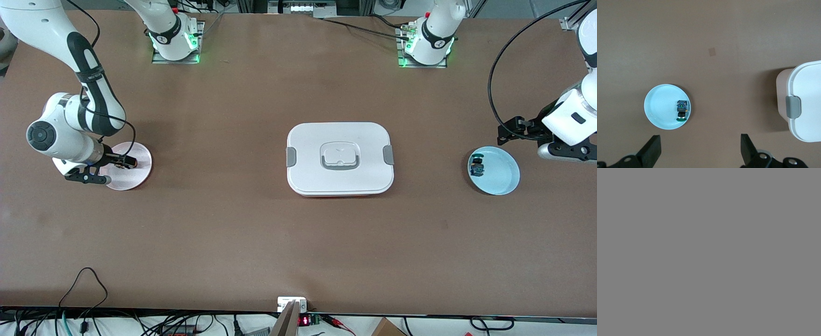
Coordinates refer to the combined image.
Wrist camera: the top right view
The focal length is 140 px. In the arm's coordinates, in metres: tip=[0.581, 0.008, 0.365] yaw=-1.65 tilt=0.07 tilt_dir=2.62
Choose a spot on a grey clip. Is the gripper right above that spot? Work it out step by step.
Grey clip: pixel (793, 106)
Spot straight below the gripper: (710, 86)
Gap right in the picture ~ 0.237 m
Gap up in the picture ~ -0.035 m
Picture right, in the arm's axes = (cos(yaw), sin(yaw)) = (cos(-1.65), sin(-1.65)) = (-0.079, -0.997)
Picture up, in the arm's axes = (-sin(yaw), cos(yaw)) = (0.997, -0.079)
Move = gap right * picture right + gap up * picture up = 0.237 * (-0.079, -0.997) + (-0.035) * (0.997, -0.079) = (-0.054, -0.234) m
New position = tip + move = (0.581, 0.008) + (-0.054, -0.234) = (0.527, -0.226) m
Distance to move = sqrt((-0.054)**2 + (-0.234)**2) = 0.240 m
Lined up (within 0.02 m)? 0.240 >= 0.02, so no
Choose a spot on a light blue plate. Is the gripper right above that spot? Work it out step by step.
Light blue plate: pixel (662, 105)
Spot straight below the gripper: (710, 86)
Gap right in the picture ~ -0.198 m
Gap up in the picture ~ -0.072 m
Picture right, in the arm's axes = (cos(yaw), sin(yaw)) = (cos(-1.65), sin(-1.65)) = (-0.079, -0.997)
Picture up, in the arm's axes = (-sin(yaw), cos(yaw)) = (0.997, -0.079)
Move = gap right * picture right + gap up * picture up = -0.198 * (-0.079, -0.997) + (-0.072) * (0.997, -0.079) = (-0.056, 0.203) m
New position = tip + move = (0.581, 0.008) + (-0.056, 0.203) = (0.525, 0.211) m
Distance to move = sqrt((-0.056)**2 + 0.203**2) = 0.211 m
Lined up (within 0.02 m)? 0.211 >= 0.02, so no
